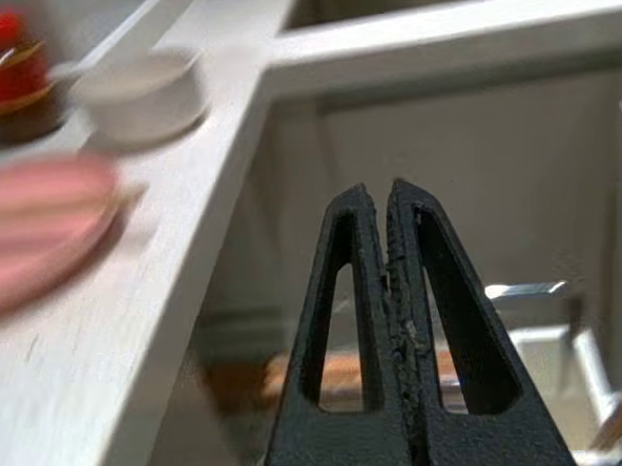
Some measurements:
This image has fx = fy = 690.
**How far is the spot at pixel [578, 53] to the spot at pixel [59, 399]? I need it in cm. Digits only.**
61.8

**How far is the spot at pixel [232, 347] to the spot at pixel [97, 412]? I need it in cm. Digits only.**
54.9

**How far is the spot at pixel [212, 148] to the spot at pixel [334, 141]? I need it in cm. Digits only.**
26.0

